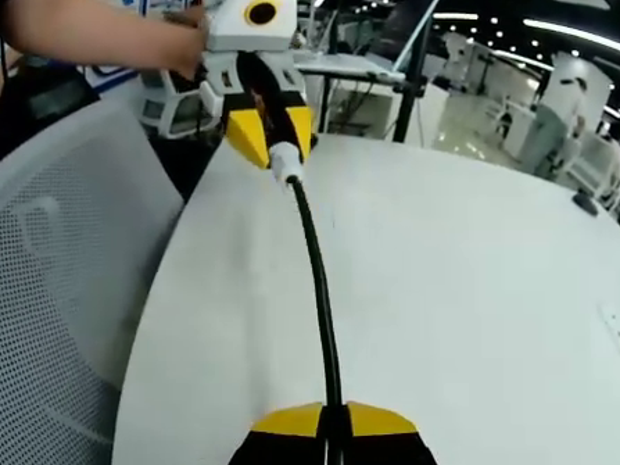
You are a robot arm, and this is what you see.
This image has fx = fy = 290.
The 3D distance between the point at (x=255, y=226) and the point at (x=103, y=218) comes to 17 cm.
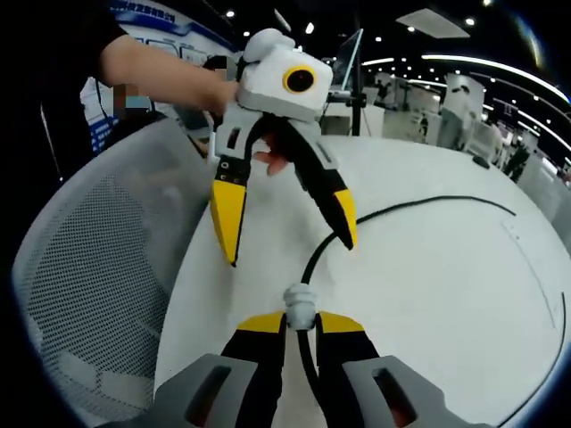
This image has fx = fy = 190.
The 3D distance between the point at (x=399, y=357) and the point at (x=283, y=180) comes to 31 cm.
